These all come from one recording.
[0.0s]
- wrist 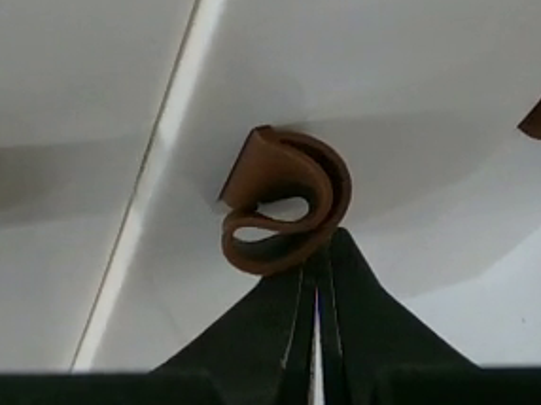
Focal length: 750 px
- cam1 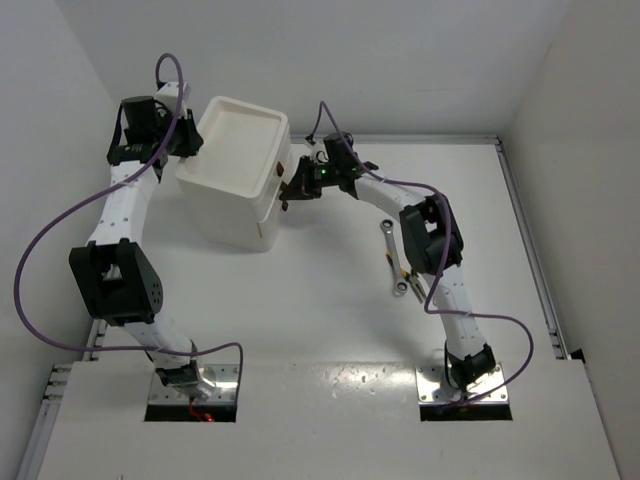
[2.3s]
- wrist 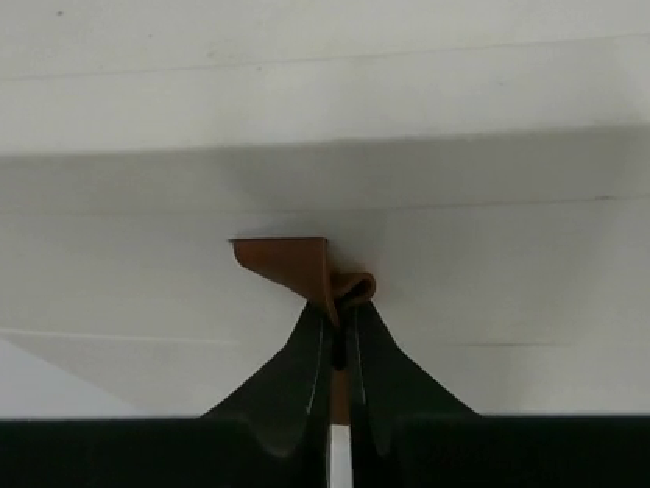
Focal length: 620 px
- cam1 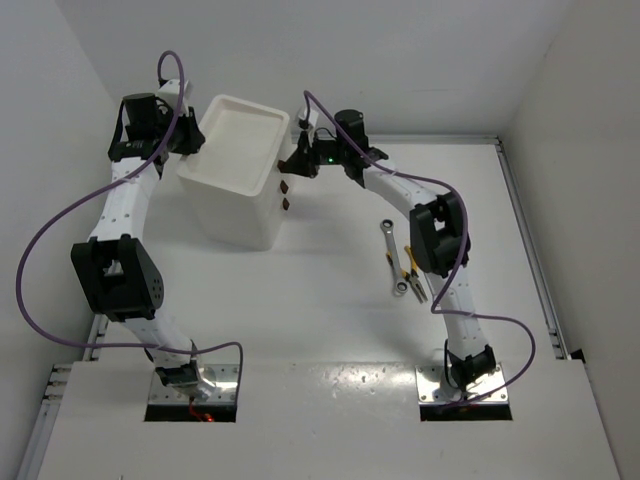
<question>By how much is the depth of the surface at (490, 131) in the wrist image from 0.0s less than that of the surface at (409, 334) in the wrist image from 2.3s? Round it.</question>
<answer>2 centimeters</answer>
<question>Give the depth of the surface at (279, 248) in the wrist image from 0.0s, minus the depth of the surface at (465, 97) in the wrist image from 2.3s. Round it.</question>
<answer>4 centimeters</answer>
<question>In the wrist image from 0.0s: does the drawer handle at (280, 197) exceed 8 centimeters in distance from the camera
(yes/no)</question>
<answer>Yes</answer>
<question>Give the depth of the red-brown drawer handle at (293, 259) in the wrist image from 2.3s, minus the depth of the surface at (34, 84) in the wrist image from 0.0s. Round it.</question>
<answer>3 centimeters</answer>
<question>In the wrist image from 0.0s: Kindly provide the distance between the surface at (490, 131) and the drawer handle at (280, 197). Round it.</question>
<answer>5 centimeters</answer>
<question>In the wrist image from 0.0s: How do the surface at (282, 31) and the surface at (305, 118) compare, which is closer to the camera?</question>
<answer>The surface at (282, 31)</answer>
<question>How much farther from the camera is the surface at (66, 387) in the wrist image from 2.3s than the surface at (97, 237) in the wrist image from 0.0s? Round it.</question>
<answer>20 centimeters</answer>
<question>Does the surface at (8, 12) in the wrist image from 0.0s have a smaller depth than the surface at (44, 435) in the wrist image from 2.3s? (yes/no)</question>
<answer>No</answer>
